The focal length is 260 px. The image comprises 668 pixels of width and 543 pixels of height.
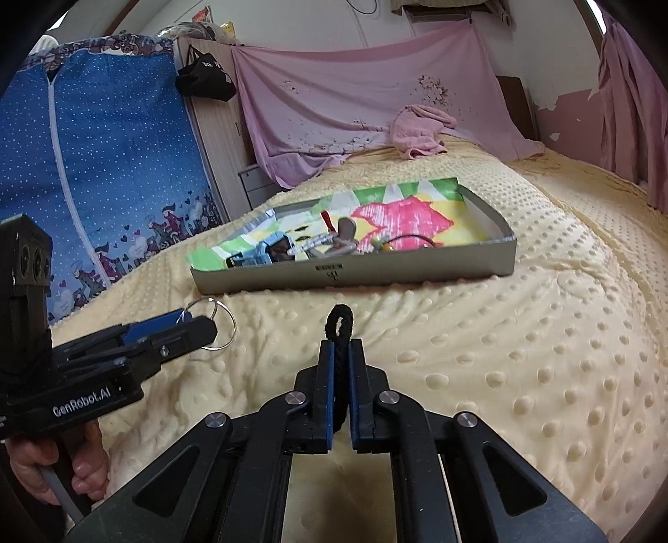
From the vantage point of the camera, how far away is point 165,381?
6.46 inches

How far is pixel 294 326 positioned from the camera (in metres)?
0.19

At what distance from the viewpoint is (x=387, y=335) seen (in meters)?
0.16

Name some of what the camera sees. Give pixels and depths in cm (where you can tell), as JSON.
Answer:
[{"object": "yellow dotted blanket", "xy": [501, 355], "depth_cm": 11.7}, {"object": "grey tray", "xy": [355, 271], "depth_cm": 21.4}, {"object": "blue wardrobe cover", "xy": [105, 167]}, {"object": "hoop", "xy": [232, 330]}]

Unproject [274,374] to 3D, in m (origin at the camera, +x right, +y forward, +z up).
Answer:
(-0.038, 0.152, -0.058)

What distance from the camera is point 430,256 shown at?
0.19 meters

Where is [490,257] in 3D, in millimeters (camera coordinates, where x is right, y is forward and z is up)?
(126, 181, 20)

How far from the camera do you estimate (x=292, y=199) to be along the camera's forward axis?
1.793 feet

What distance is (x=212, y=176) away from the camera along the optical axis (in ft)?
4.12

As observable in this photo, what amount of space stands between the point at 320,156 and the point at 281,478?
1.40 m

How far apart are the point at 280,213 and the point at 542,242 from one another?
1.409ft

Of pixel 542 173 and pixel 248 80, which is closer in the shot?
pixel 542 173

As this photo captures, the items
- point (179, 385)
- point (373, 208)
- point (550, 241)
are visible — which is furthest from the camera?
point (373, 208)

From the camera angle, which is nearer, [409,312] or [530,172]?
[409,312]

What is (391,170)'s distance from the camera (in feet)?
2.50

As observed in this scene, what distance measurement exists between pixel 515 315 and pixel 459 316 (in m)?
0.04

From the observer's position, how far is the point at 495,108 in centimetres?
106.9

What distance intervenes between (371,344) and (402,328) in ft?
0.08
